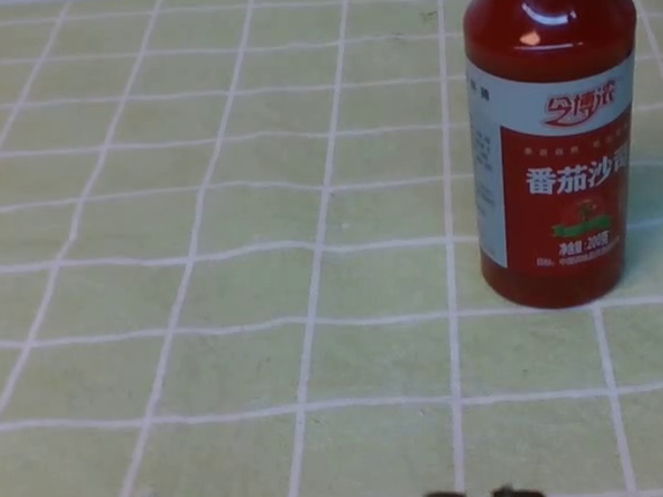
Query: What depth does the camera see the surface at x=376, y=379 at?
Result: approximately 33.0 centimetres
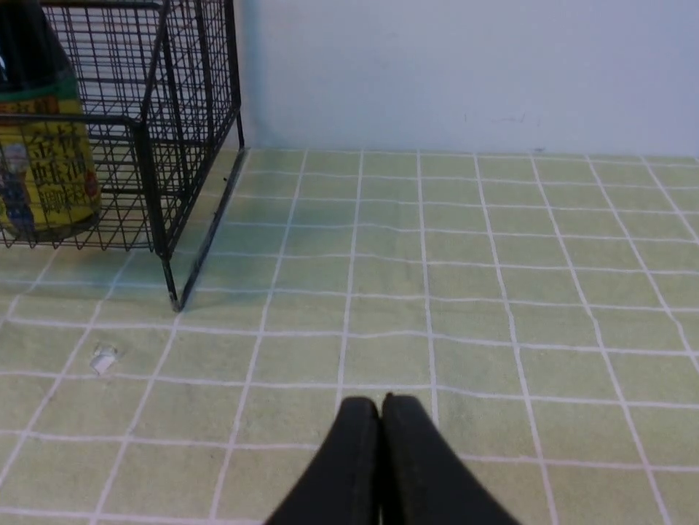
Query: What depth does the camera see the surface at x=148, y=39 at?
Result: approximately 53.8 centimetres
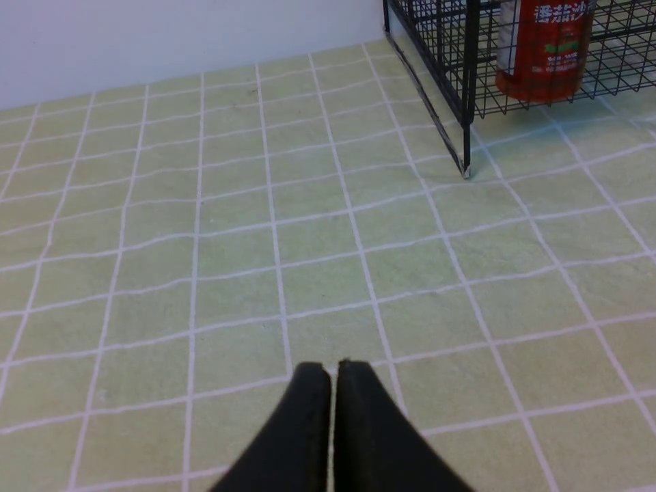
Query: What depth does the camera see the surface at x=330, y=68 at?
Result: approximately 53.4 centimetres
